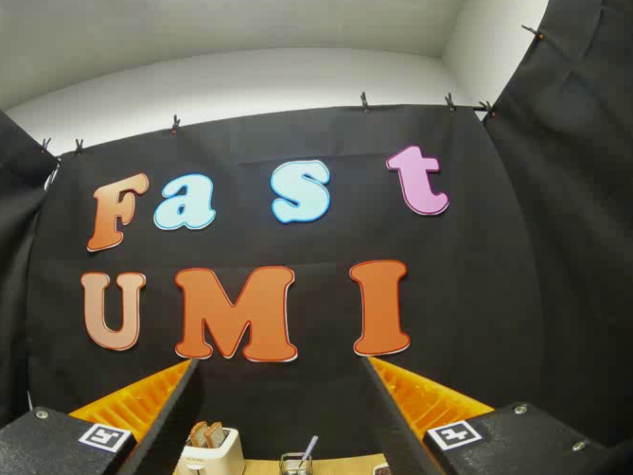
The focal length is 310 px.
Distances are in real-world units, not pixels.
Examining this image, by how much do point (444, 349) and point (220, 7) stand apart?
8.564 ft

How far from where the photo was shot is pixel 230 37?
1.88 metres

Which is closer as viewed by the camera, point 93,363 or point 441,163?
point 93,363

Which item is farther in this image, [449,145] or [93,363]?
[449,145]

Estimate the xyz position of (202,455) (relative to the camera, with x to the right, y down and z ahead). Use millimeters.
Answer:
(-205, 497, 430)

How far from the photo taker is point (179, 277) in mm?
768

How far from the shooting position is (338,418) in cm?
63.6

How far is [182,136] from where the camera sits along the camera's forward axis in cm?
101.6

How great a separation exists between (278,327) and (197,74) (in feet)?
7.39

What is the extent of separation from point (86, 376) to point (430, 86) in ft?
9.16

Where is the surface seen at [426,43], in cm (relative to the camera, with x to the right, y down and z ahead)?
(101.4, -190.5, 204.9)

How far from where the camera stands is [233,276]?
0.77m

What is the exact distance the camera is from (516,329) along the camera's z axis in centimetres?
70.3

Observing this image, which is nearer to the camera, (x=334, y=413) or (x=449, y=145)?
(x=334, y=413)

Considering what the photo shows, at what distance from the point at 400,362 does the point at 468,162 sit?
755mm

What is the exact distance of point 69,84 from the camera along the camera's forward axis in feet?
6.05

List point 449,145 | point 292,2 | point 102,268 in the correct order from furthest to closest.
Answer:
point 292,2 → point 449,145 → point 102,268

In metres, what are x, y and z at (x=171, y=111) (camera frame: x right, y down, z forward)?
(-0.983, -1.016, 1.819)

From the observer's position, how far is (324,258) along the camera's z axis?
0.79 metres

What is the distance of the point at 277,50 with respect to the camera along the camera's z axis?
2.08 metres

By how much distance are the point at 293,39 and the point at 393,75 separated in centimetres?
85.2

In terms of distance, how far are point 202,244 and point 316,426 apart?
24.95 inches

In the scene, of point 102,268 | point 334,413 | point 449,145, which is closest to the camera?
point 334,413
